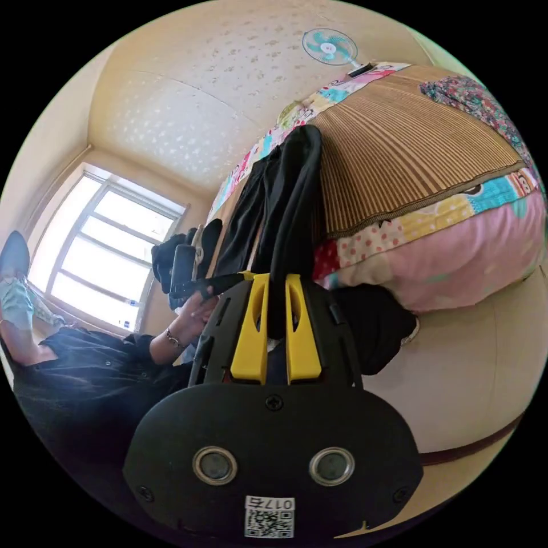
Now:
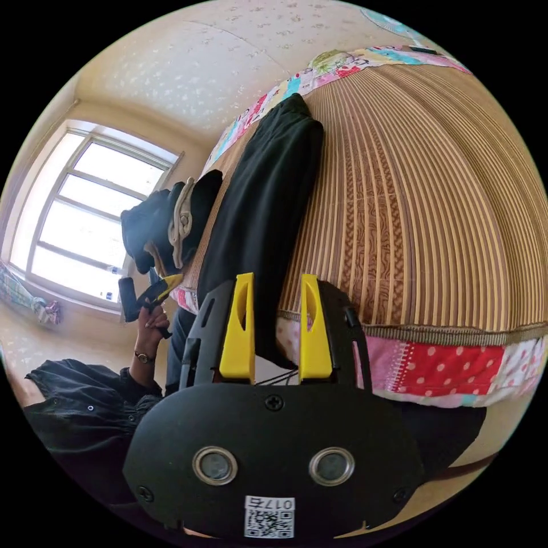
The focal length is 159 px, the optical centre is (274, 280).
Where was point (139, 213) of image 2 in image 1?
[165, 248]
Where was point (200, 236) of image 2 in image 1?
[208, 264]
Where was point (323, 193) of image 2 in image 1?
[261, 231]
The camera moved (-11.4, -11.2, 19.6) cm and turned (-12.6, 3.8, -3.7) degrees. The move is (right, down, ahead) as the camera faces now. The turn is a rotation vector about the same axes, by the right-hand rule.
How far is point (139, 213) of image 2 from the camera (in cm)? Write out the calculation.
Same point in image 1: (165, 248)
Lens distortion: too large to triangulate
Estimated depth ≈ 43.4 cm
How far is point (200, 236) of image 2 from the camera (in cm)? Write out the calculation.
Same point in image 1: (208, 264)
Lens distortion: too large to triangulate
Estimated depth ≈ 47.3 cm
